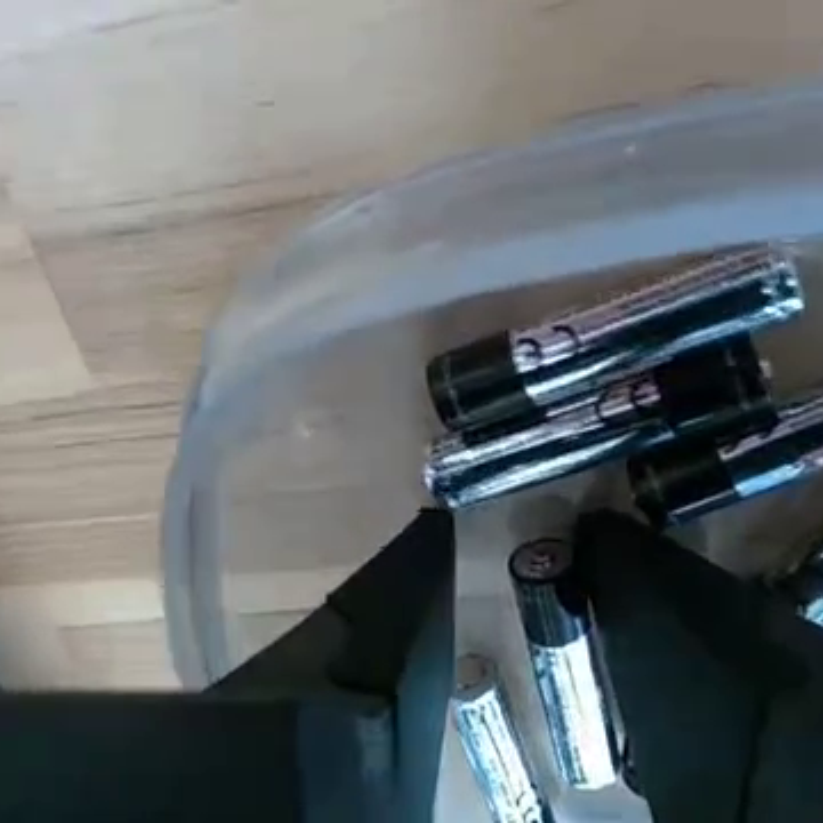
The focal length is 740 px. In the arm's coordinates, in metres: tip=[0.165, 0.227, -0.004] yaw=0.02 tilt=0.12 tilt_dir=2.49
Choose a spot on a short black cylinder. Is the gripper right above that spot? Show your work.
Short black cylinder: pixel (540, 561)
Spot straight below the gripper: (531, 546)
Error right in the picture ≈ 0.001 m
Error up in the picture ≈ 0.001 m
Picture right, in the arm's axes = (cos(yaw), sin(yaw)) = (cos(0.02), sin(0.02)) = (1.000, 0.020)
Picture up, in the arm's axes = (-sin(yaw), cos(yaw)) = (-0.020, 1.000)
Move = error right × picture right + error up × picture up = 0.001 × (1.000, 0.020) + 0.001 × (-0.020, 1.000) = (0.001, 0.001) m
Goal = tip + move = (0.165, 0.227) + (0.001, 0.001) = (0.166, 0.228) m
Distance to move = √(0.001² + 0.001²) = 0.001 m
Lined up (within 0.02 m)? 0.001 < 0.02, so yes
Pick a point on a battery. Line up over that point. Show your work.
Battery: pixel (728, 293)
Spot straight below the gripper: (531, 546)
Error right in the picture ≈ 0.021 m
Error up in the picture ≈ 0.039 m
Picture right, in the arm's axes = (cos(yaw), sin(yaw)) = (cos(0.02), sin(0.02)) = (1.000, 0.020)
Picture up, in the arm's axes = (-sin(yaw), cos(yaw)) = (-0.020, 1.000)
Move = error right × picture right + error up × picture up = 0.021 × (1.000, 0.020) + 0.039 × (-0.020, 1.000) = (0.020, 0.039) m
Goal = tip + move = (0.165, 0.227) + (0.020, 0.039) = (0.185, 0.266) m
Distance to move = √(0.020² + 0.039²) = 0.044 m
Lined up to begin with (within 0.02 m)? 0.044 ≥ 0.02, so no
